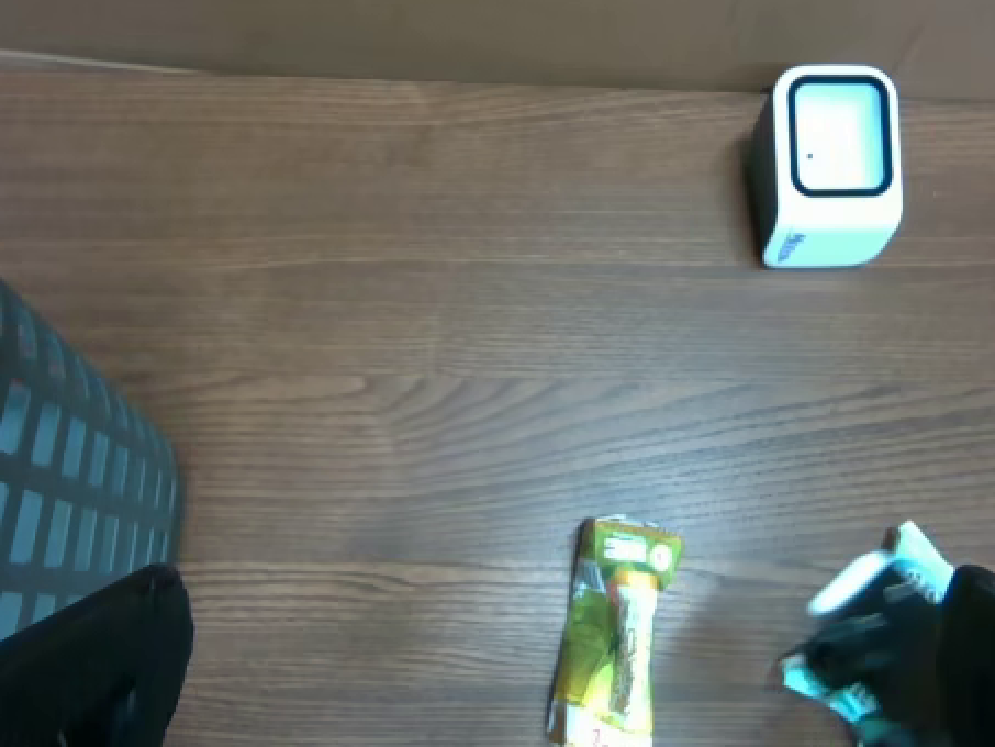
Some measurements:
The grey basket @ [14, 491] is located 10 inches from the end effector's fingertips.
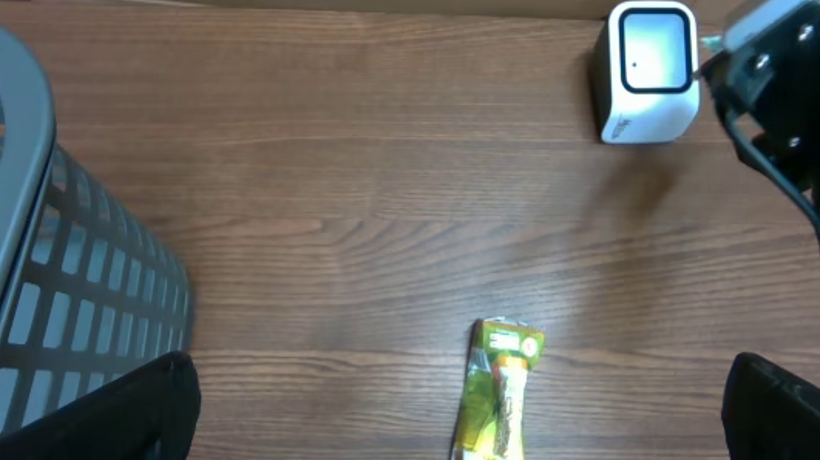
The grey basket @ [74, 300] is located 10 inches from the end effector's fingertips.
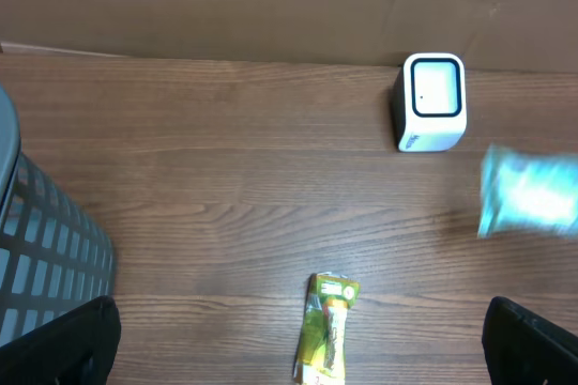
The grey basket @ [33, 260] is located 10 inches from the end effector's fingertips.
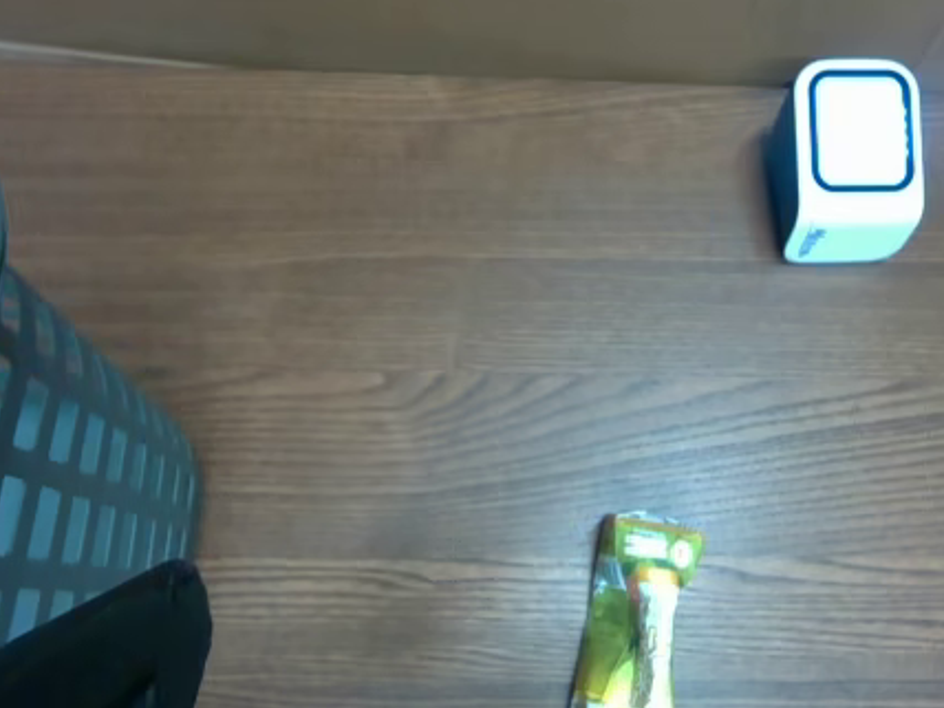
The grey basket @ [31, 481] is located 10 inches from the end effector's fingertips.
